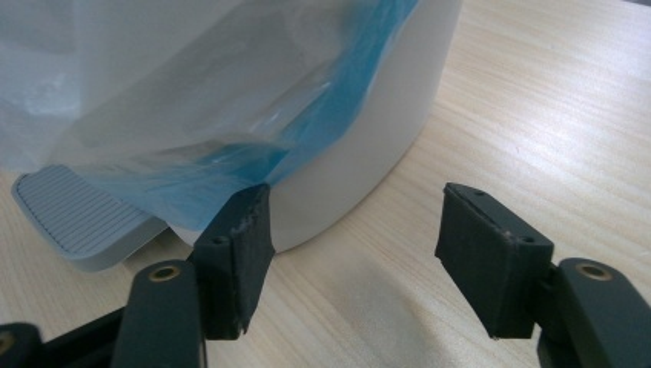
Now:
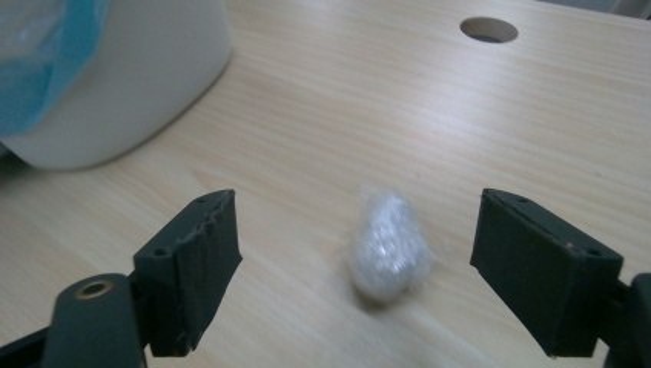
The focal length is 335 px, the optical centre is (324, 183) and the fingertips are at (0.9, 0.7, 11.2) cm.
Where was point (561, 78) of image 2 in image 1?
out of view
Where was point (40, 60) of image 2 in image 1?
[275, 148]
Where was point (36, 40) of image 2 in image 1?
[284, 123]
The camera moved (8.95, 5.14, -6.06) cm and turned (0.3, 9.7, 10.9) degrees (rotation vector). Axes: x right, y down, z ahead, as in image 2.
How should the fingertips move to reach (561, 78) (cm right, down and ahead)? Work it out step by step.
Match in image 1: out of view, so can't triangulate
Depth ≈ 24.6 cm
Right of the camera ≈ 17.6 cm
Down from the camera ≈ -7.8 cm
From the fingertips = (right, down, depth) − fingertips = (17.6, -7.8, 24.6) − (0.9, 0.7, 11.2) = (16.7, -8.5, 13.4) cm
Would closing now pinch that exact spot? no
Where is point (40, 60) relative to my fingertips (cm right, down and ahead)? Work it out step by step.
Match in image 1: (275, 148)
Lens distortion: small
Without the rotation = (275, 148) rotated by (-0.3, -9.7, -10.9) degrees = (209, 164)
Disparity in x = 209 − 40 = 169 px
Pixels from centre = 209 − 324 = -115 px
Depth = (focal length × move right − pixels from centre × move ahead) / disparity = (335 × 8.95 − (-115) × (-6.06)) / 169 = (2998.25 − 696.9) / 169 = 2301.35 / 169 = 13.6 cm
Right of the camera ≈ -11.7 cm
Down from the camera ≈ -5.1 cm
From the fingertips = (right, down, depth) − fingertips = (-11.7, -5.1, 13.6) − (0.9, 0.7, 11.2) = (-12.6, -5.8, 2.4) cm
Would closing now pinch that exact spot? no
